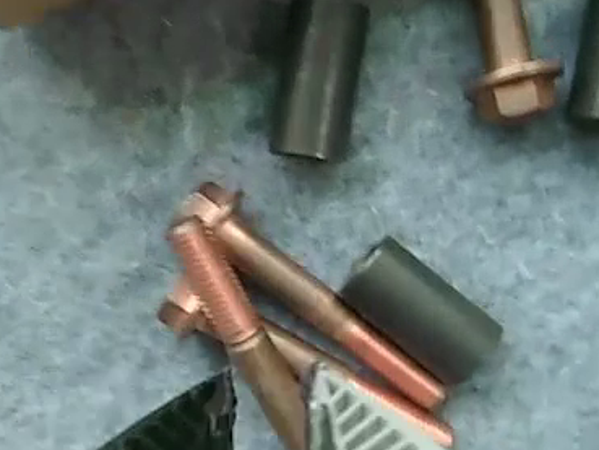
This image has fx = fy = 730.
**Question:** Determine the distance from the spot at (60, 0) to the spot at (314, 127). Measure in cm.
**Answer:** 6.3 centimeters.

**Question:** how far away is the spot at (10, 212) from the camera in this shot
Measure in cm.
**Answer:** 18.1 centimeters.

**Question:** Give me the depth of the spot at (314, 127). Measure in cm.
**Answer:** 15.8 centimeters.

